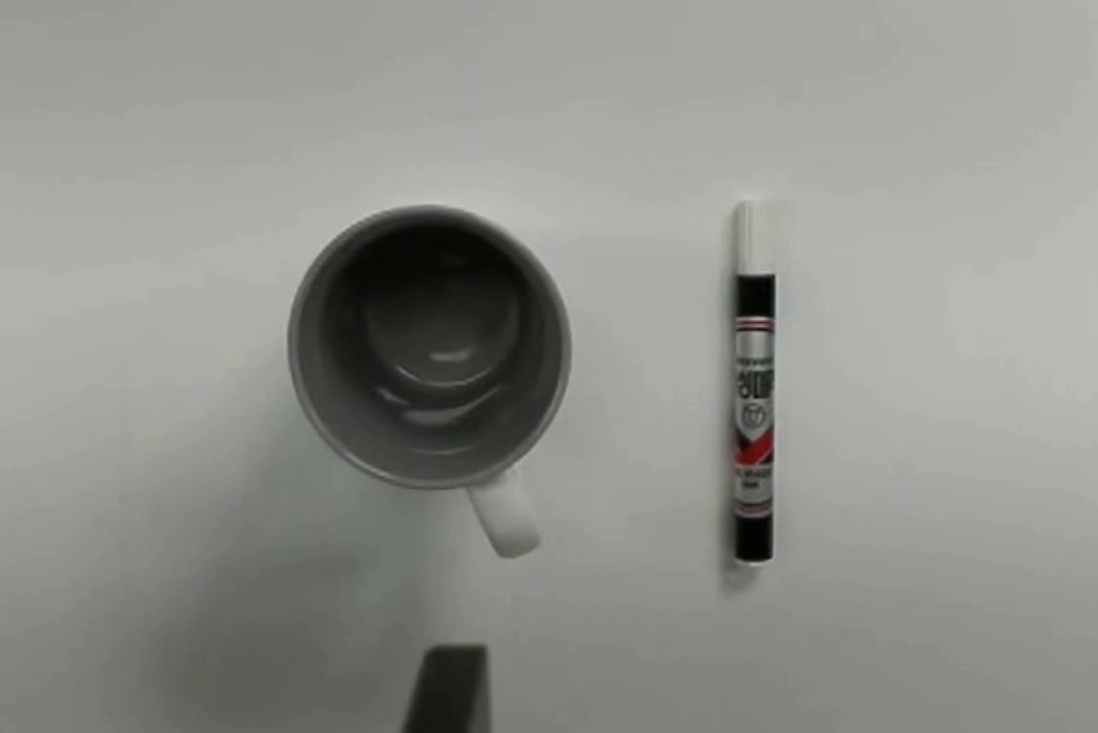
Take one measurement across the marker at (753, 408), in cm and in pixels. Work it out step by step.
Real size ≈ 14.4 cm
Endpoints: (751, 564), (757, 201)
Size in pixels = √((757 - 751)² + (564 - 201)²) = 363 px
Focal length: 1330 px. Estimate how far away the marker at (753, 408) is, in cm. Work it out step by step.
Distance = focal length × real size / size in pixels = 1330 × 14.4 / 363 = 52.8 cm
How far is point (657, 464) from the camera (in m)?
0.545
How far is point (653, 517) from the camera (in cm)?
55.0
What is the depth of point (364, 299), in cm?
50.8
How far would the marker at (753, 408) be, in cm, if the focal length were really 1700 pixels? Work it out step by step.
Distance = focal length × real size / size in pixels = 1700 × 14.4 / 363 = 67.4 cm
